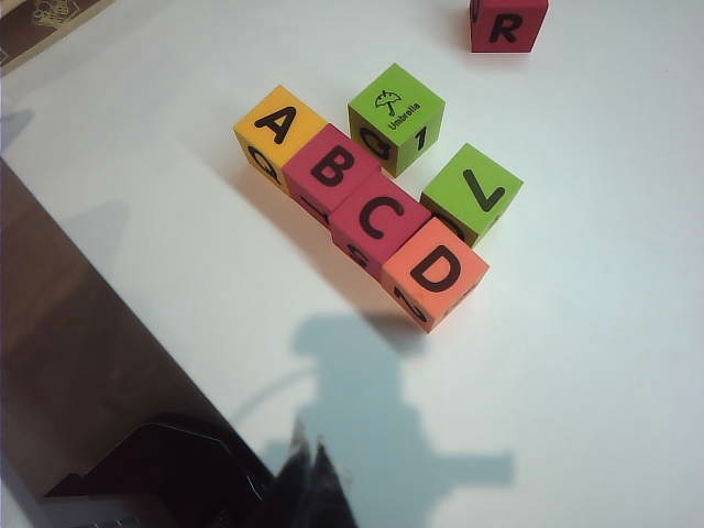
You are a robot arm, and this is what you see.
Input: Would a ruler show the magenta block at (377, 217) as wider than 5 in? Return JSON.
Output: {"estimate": false}
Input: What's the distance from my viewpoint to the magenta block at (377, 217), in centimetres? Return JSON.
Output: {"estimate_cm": 34.0}
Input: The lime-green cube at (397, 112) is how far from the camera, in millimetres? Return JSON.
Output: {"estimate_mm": 365}
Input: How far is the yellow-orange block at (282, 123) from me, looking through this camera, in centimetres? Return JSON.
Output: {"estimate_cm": 36.4}
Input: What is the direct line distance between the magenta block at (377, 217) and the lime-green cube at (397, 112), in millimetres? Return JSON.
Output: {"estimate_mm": 84}
